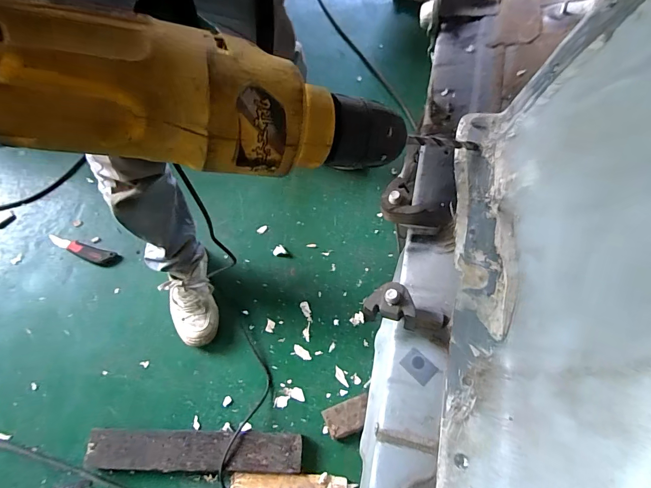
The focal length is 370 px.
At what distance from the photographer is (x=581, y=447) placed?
14.0 centimetres

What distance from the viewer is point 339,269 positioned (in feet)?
3.20

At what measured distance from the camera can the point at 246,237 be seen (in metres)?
0.99

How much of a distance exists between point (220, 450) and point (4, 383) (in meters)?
0.56

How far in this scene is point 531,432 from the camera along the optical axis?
0.544 feet

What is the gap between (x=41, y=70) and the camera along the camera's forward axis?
0.13m

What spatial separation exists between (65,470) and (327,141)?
1.02 metres

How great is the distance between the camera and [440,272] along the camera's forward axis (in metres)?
0.44

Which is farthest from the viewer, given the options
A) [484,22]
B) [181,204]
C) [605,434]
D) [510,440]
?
[181,204]

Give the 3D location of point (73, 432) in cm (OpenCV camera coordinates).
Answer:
(-58.1, 43.5, 83.9)

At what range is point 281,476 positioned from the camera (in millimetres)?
783

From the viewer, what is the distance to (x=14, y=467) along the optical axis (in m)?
0.83

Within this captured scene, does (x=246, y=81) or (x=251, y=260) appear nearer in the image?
(x=246, y=81)

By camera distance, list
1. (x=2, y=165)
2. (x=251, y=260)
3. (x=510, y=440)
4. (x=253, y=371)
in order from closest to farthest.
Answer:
(x=510, y=440)
(x=253, y=371)
(x=251, y=260)
(x=2, y=165)

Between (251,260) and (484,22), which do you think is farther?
(251,260)

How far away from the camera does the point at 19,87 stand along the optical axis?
13.0 cm

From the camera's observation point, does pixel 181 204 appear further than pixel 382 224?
No

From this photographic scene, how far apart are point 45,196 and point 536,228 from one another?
4.209 feet

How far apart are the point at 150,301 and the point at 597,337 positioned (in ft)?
3.24

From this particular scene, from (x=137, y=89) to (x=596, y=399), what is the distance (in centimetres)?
21.6

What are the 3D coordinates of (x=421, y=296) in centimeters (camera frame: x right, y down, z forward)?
(11.2, 6.2, 43.1)

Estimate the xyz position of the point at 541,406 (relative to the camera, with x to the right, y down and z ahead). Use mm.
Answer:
(96, 72, 165)

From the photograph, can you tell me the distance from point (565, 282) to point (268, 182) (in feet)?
3.12
